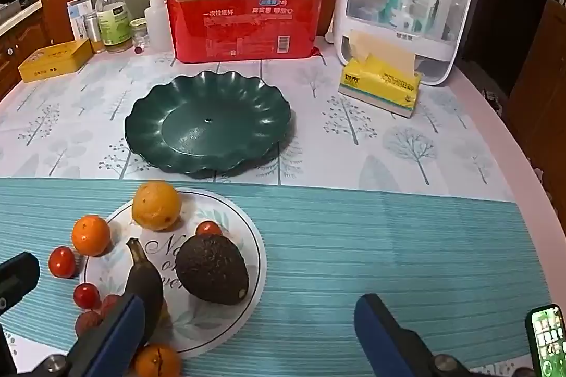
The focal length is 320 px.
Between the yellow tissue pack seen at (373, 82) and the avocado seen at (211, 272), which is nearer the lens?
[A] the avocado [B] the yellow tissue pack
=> A
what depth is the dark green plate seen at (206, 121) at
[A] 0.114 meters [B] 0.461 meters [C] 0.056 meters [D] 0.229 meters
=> B
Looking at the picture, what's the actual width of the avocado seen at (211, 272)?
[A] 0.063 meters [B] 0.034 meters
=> A
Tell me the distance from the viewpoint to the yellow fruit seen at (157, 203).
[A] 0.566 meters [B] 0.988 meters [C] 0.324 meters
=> C
